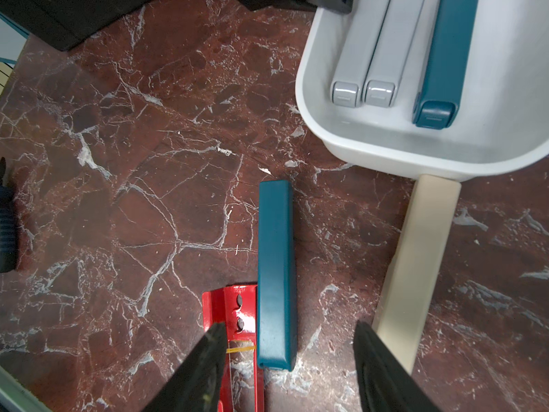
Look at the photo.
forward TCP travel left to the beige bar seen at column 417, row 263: 2.6 inches
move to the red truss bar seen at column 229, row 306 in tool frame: 2.3 inches left, 3.6 inches down, 3.6 inches forward
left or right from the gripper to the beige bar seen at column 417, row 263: right
